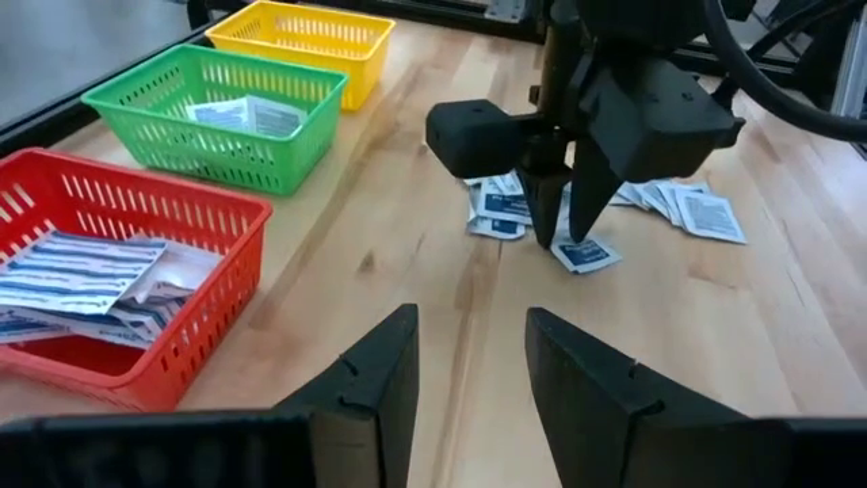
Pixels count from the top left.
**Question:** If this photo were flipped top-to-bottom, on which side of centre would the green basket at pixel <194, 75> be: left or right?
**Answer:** left

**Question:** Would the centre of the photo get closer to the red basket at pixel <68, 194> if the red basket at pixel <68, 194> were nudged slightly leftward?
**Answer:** no

